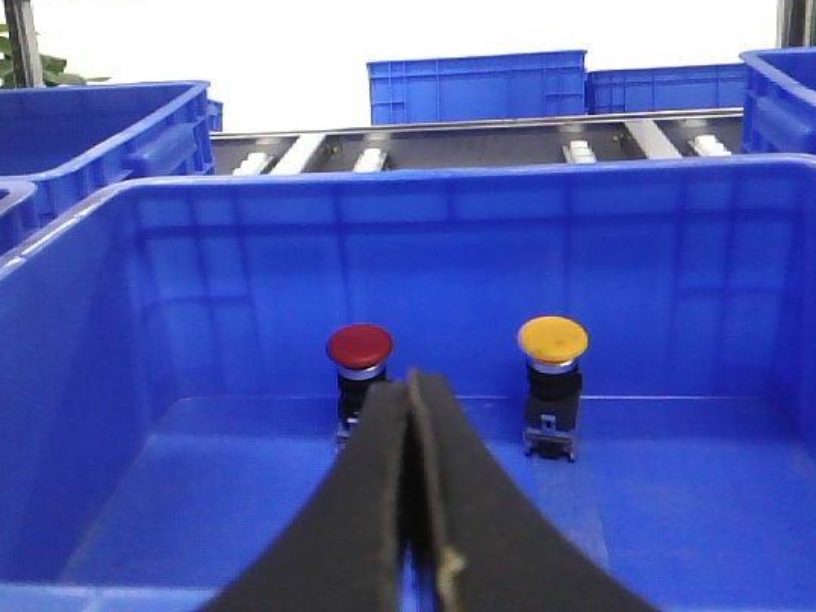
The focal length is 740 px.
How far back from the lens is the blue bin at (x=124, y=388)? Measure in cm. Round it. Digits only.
46
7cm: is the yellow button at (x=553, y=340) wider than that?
no
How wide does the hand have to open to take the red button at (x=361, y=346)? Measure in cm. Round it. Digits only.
4
